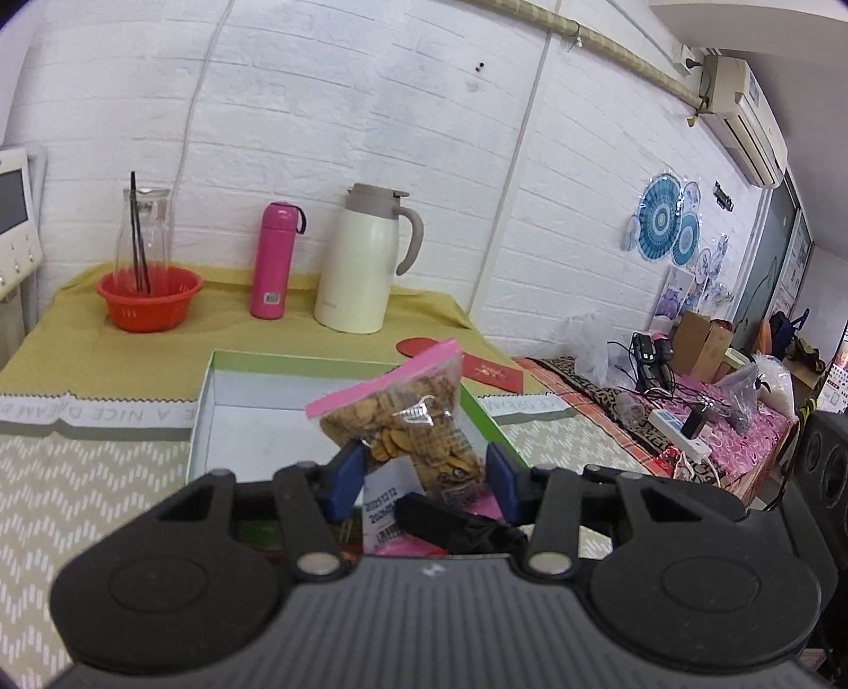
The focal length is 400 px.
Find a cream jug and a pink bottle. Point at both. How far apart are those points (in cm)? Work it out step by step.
Cream jug: pixel (366, 259), depth ≈ 64.5 cm
Pink bottle: pixel (275, 259), depth ≈ 60.6 cm
Offset across the image ≈ 15.0 cm
Depth offset = 64.5 − 60.6 = 3.9 cm
Total distance = √(offset across the image² + depth offset²) = √(15.0² + 3.9²) = 15.5 cm
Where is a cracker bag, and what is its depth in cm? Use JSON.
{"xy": [408, 424], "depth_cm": 15.7}
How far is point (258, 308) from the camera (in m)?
0.630
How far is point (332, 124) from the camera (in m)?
0.607
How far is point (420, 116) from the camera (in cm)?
67.2
